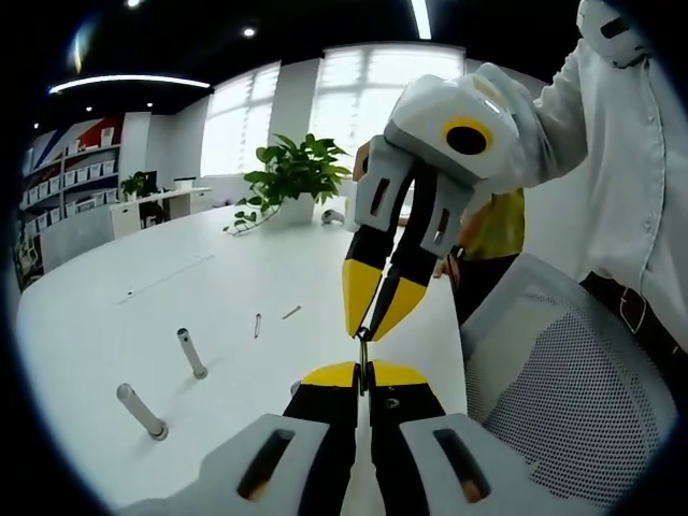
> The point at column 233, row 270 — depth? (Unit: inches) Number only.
17.1
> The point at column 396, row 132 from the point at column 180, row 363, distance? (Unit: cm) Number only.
31.9
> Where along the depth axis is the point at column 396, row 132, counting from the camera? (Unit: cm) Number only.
11.9
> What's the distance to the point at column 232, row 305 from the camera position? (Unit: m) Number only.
0.322
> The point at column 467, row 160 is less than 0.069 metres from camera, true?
No
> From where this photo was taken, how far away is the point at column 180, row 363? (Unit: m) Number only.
0.187
